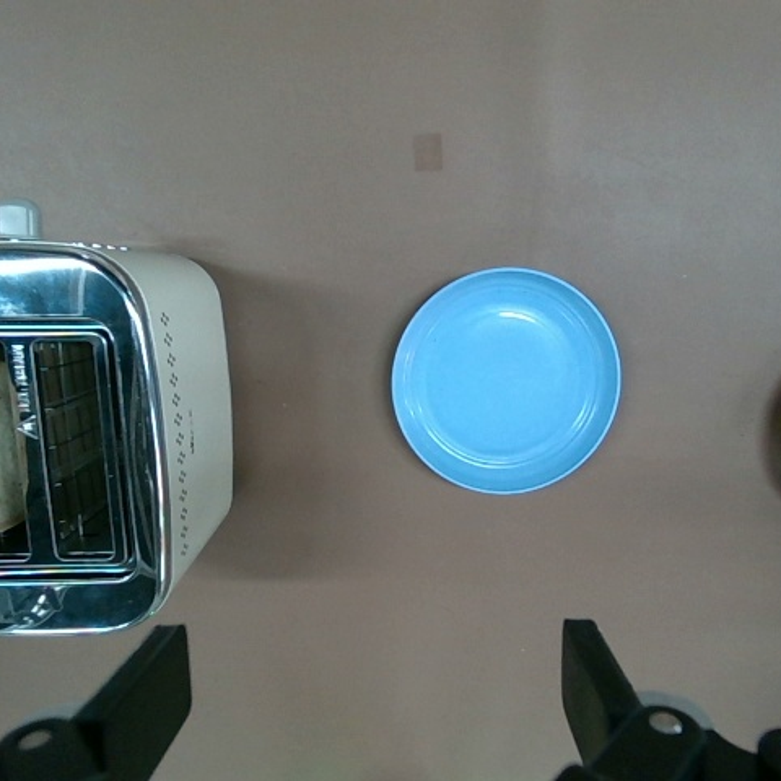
The blue plate — how wide is it in reality, in cm?
Answer: 19.8 cm
Give an estimate of the distance between the toaster at <106, 334> and the blue plate at <506, 365>. [cm]
Answer: 32.3 cm
